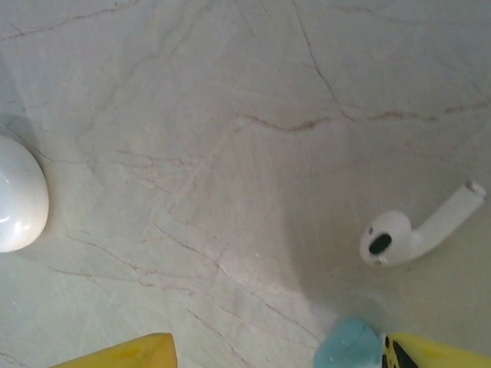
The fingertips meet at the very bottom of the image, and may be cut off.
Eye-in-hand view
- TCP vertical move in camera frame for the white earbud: Up.
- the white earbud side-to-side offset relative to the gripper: 40 mm right.
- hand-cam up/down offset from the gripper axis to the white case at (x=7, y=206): 12 mm up.
